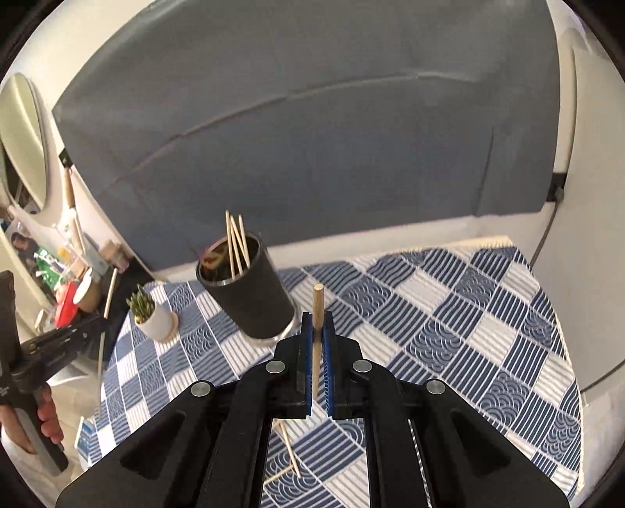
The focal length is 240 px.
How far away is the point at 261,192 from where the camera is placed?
0.449m

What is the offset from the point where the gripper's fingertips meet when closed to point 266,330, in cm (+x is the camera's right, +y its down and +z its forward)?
(-7.2, 7.6, 24.0)

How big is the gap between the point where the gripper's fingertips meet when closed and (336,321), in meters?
0.273

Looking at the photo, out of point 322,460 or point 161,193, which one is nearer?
point 322,460

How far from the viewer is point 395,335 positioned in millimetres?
346

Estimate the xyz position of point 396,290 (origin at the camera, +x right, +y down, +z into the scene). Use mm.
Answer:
(148, 53, 398)

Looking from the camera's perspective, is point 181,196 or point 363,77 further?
point 181,196

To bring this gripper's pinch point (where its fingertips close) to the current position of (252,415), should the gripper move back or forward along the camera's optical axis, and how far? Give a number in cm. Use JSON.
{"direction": "back", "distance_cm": 7.7}

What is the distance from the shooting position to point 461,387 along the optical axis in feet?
0.843

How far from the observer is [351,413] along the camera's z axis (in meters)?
0.062

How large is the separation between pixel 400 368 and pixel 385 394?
295 mm

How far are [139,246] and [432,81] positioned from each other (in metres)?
0.800

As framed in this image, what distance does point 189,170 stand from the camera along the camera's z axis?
40.9 cm

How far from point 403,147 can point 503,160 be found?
239 mm

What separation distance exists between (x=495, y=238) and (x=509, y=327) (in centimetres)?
22.2

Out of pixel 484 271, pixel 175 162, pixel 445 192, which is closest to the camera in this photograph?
pixel 484 271

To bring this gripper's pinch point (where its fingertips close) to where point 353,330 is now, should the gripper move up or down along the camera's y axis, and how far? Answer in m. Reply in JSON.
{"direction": "down", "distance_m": 0.075}

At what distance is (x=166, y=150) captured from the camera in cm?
37.2

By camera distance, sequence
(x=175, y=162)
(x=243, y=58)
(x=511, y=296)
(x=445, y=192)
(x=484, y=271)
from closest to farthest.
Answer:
(x=243, y=58) → (x=511, y=296) → (x=484, y=271) → (x=175, y=162) → (x=445, y=192)

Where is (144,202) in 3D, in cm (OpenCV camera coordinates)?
(-39.7, -13.8, 46.1)

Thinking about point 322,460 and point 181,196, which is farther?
point 181,196

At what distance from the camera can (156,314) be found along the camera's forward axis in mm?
409

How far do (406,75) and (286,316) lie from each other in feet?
1.454

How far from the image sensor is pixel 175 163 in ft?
1.299

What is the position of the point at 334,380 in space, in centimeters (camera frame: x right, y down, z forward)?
(0.8, 3.8, 7.0)

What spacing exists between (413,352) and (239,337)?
30.2cm

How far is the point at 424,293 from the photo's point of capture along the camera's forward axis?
379mm
